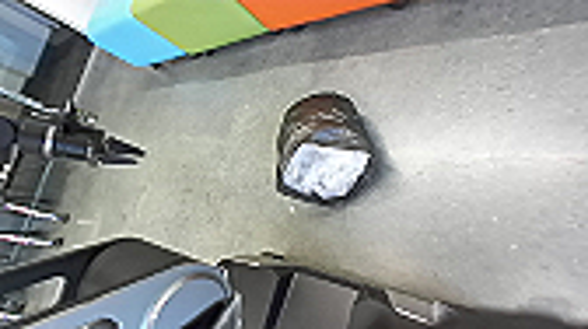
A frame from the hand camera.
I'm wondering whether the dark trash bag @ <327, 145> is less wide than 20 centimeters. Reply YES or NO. NO
